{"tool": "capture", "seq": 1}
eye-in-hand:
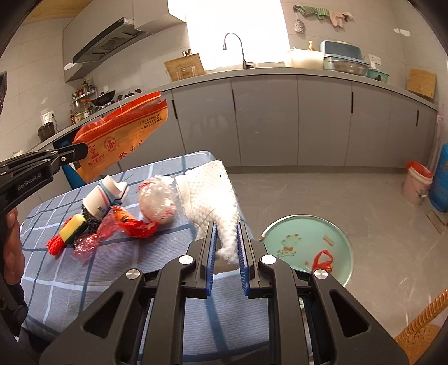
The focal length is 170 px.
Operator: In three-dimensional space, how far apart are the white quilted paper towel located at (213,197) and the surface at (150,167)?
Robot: 42.5 centimeters
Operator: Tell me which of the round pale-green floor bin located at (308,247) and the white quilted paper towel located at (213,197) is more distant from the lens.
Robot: The round pale-green floor bin
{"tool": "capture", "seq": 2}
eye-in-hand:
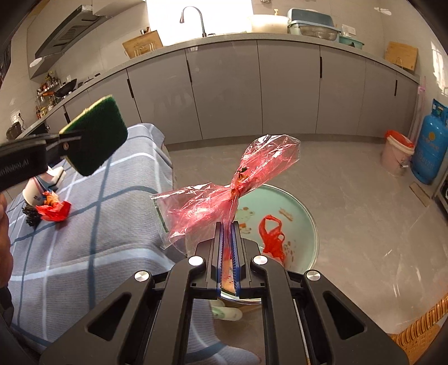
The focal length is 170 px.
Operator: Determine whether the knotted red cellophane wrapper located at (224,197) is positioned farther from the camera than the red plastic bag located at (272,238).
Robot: Nope
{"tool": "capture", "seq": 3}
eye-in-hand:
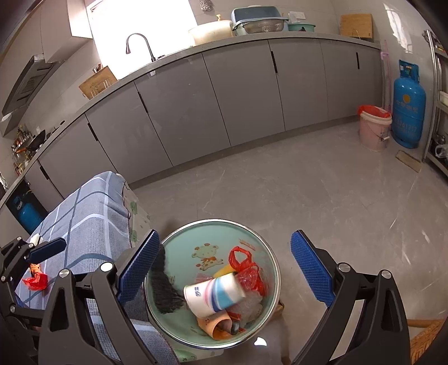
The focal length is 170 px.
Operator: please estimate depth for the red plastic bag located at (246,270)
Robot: 32.2 centimeters
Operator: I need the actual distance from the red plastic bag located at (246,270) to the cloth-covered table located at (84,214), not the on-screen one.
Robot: 35.8 centimeters
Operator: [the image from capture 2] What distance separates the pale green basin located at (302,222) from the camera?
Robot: 28.7 centimeters
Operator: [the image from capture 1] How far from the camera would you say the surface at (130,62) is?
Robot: 140.6 centimeters
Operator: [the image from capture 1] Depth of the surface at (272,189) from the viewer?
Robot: 114.1 centimeters
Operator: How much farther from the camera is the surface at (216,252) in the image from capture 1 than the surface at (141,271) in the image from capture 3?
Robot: 3.7 centimeters
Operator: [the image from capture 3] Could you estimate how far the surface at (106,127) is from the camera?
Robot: 90.1 centimeters
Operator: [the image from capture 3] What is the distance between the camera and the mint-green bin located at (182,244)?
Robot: 31.7 centimeters
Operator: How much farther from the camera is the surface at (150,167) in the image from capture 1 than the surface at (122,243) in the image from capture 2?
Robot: 35.7 centimeters
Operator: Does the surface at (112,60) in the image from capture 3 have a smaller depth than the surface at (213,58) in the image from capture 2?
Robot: Nope
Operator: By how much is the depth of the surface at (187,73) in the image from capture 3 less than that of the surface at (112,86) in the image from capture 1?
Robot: 78.4 centimeters
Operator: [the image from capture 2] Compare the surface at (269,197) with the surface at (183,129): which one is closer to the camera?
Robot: The surface at (269,197)
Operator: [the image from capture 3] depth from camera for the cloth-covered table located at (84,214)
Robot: 26.7 centimeters
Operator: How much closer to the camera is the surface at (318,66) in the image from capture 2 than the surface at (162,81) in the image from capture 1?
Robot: 74.2 centimeters
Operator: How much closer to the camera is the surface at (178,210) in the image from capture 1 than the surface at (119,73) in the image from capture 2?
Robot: 51.5 centimeters
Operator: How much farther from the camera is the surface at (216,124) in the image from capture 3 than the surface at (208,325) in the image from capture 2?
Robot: 89.8 centimeters
